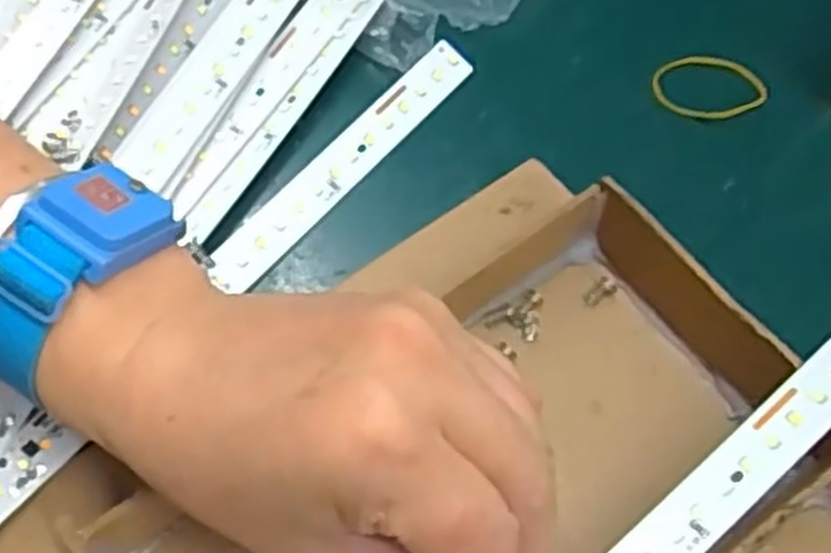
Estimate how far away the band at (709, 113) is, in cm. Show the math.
Edge pixels: (650, 87), (767, 87)
Physical size ~ 4.7 cm
Apparent size = 767 - 650 = 117 px
Focal length ~ 890 px
Distance = focal length * physical size / apparent size = 890 * 4.7 / 117 = 35.8 cm
